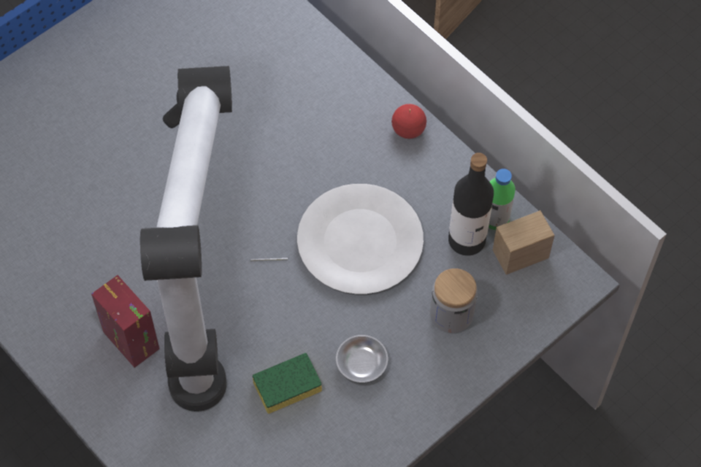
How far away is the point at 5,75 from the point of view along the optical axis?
3234 millimetres

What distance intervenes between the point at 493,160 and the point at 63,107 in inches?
36.42

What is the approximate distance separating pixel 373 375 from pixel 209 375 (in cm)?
31.4

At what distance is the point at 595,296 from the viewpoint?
9.786ft

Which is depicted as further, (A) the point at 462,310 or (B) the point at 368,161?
(B) the point at 368,161

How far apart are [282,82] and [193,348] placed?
778 millimetres

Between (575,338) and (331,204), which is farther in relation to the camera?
(575,338)

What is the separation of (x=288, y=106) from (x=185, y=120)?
61.3 centimetres

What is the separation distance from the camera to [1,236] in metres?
3.041

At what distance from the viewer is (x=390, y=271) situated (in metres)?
2.996

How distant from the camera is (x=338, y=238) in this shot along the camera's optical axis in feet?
9.971

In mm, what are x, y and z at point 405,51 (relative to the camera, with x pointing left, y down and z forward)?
(-120, -396, 3290)

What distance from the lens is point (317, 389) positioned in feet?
9.381

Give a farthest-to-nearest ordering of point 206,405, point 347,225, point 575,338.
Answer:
1. point 575,338
2. point 347,225
3. point 206,405

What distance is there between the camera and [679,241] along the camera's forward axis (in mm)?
3896

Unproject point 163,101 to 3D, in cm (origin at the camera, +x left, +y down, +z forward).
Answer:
(39.5, -27.9, 320.3)

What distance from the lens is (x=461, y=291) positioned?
9.359ft
